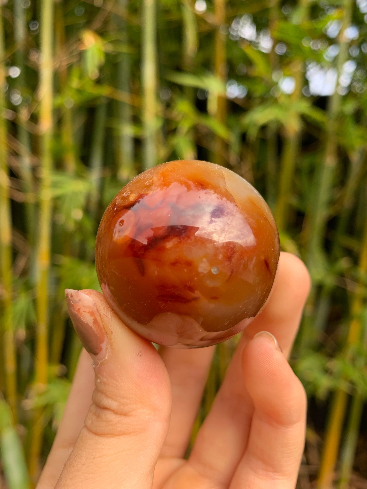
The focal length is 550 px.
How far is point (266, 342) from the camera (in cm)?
17.6
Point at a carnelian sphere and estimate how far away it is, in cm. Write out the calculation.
Pixel: (186, 253)
Edge pixels: (160, 344), (214, 165)
Size in the image = √((214 - 160)² + (344 - 165)²) = 187 px
Physical size ≈ 5.0 cm
Distance = focal length · physical size / size in the image = 550 · 5.0 / 187 = 14.7 cm
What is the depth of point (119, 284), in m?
0.149
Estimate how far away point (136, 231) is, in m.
0.145
